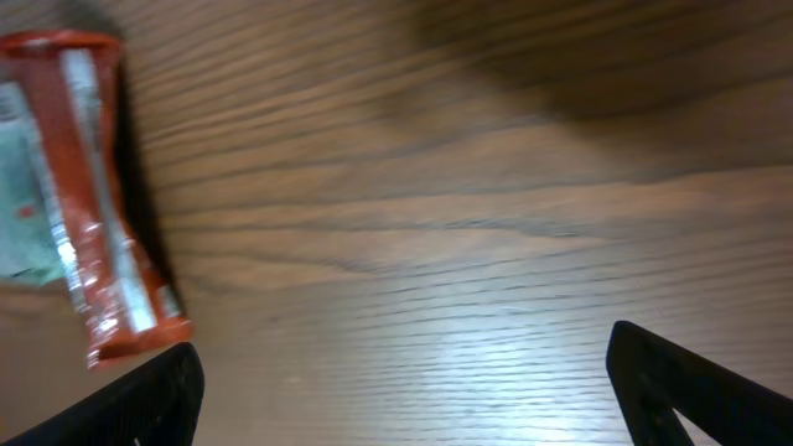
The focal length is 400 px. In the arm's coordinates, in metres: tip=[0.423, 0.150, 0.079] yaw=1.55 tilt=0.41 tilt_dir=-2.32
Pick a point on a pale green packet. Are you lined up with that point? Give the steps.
Pale green packet: at (29, 253)
Going straight down, the gripper lands at: (455, 270)
Offset right in the picture: about -0.213 m
Offset up in the picture: about 0.000 m
Picture right, in the arm's axes = (cos(yaw), sin(yaw)) = (cos(1.55), sin(1.55)) = (0.021, 1.000)
Picture up, in the arm's axes = (-sin(yaw), cos(yaw)) = (-1.000, 0.021)
Move = offset right * picture right + offset up * picture up = -0.213 * (0.021, 1.000) + 0.000 * (-1.000, 0.021) = (-0.004, -0.213) m
Target = tip + move = (0.423, 0.150) + (-0.004, -0.213) = (0.419, -0.063) m
Distance to move = sqrt((-0.004)^2 + (-0.213)^2) = 0.213 m
Lined up (within 0.02 m)? 0.213 >= 0.02, so no
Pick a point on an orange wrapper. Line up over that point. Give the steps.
Orange wrapper: at (58, 63)
Going straight down, the gripper lands at: (455, 270)
Offset right in the picture: about -0.185 m
Offset up in the picture: about 0.092 m
Picture right, in the arm's axes = (cos(yaw), sin(yaw)) = (cos(1.55), sin(1.55)) = (0.021, 1.000)
Picture up, in the arm's axes = (-sin(yaw), cos(yaw)) = (-1.000, 0.021)
Move = offset right * picture right + offset up * picture up = -0.185 * (0.021, 1.000) + 0.092 * (-1.000, 0.021) = (-0.096, -0.183) m
Target = tip + move = (0.423, 0.150) + (-0.096, -0.183) = (0.327, -0.033) m
Distance to move = sqrt((-0.096)^2 + (-0.183)^2) = 0.207 m
Lined up to begin with (within 0.02 m)? 0.207 >= 0.02, so no
